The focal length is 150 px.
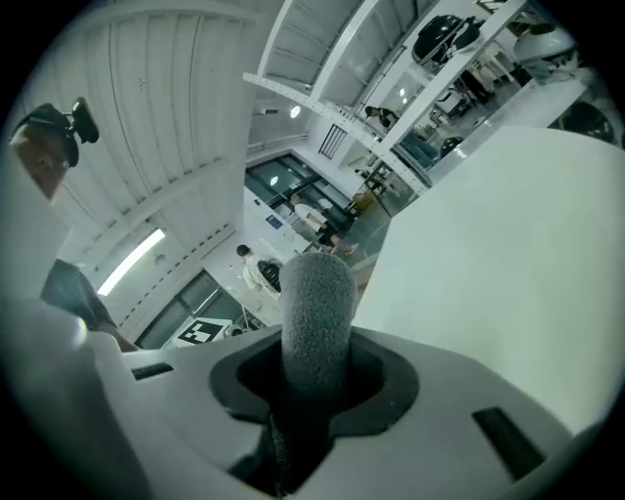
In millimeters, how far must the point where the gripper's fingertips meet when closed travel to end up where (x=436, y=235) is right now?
354

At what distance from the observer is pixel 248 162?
4.63m

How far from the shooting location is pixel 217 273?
291.7 cm

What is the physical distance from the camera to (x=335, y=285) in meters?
0.08

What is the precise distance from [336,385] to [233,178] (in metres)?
2.88

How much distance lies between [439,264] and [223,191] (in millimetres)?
3169

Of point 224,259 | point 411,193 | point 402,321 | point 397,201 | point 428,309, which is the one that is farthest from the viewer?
point 224,259

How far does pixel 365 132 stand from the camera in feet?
1.76

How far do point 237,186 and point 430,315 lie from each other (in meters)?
2.97

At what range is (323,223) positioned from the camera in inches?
98.63

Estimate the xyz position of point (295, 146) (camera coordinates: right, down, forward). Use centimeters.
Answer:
(-83.6, -460.9, 572.2)

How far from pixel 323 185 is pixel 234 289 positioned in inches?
202.88

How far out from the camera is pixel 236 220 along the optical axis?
3.24 m

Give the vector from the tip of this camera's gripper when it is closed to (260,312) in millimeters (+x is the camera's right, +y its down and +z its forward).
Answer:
(-1013, 1097, 2478)

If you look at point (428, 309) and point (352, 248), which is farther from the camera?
point (352, 248)

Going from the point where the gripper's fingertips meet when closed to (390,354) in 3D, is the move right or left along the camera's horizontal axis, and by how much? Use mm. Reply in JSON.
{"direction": "right", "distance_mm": 43}

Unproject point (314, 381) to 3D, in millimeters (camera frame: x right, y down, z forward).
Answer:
(0, 66, 61)

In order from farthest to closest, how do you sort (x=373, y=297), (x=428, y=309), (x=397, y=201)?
1. (x=397, y=201)
2. (x=373, y=297)
3. (x=428, y=309)

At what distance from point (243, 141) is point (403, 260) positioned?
235.9 cm

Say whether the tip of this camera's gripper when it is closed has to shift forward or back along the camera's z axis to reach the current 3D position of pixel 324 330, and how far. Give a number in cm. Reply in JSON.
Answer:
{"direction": "back", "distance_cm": 4.0}

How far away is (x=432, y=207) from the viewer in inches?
14.97

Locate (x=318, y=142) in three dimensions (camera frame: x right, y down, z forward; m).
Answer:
(0.204, -4.937, 5.802)

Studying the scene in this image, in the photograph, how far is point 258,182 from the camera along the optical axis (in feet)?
15.71

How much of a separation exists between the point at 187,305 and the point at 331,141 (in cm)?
750.9

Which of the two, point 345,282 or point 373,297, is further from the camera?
point 373,297

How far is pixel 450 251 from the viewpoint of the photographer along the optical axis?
21.8 centimetres

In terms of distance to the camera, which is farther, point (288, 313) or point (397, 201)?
point (397, 201)
